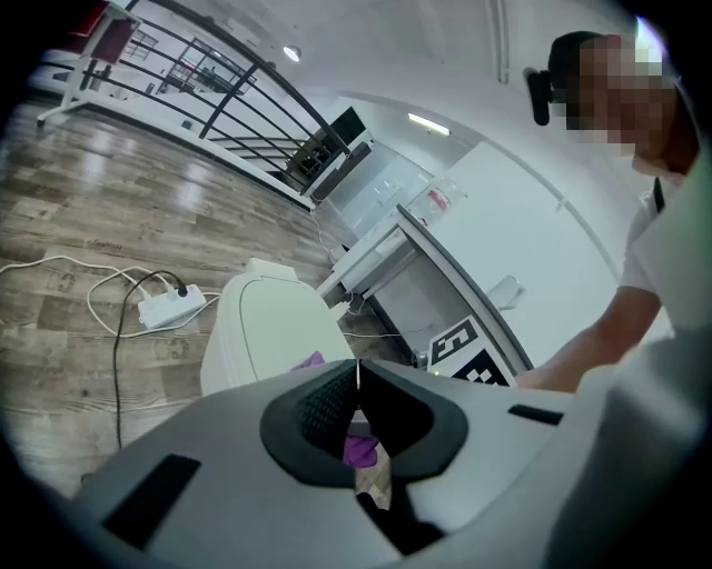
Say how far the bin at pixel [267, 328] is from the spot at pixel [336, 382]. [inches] 6.6 inches
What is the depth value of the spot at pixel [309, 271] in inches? 48.3 inches
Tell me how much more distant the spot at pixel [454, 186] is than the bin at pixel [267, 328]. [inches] 37.5 inches
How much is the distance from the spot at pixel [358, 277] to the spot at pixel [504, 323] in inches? 41.5 inches
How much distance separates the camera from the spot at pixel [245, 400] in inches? 2.1 inches
